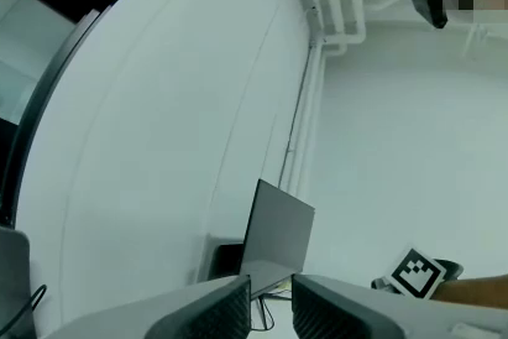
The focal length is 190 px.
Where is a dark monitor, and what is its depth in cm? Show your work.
Location: (279, 224)
Endpoints: (266, 290), (287, 193)
Apparent size = sqrt((287 - 266)**2 + (290 - 193)**2) = 99 px
True size ~ 36.2 cm
Depth = focal length * true size / apparent size = 190 * 36.2 / 99 = 69.5 cm
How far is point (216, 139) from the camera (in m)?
0.644
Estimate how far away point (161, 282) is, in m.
0.482
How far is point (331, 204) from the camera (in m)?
1.365
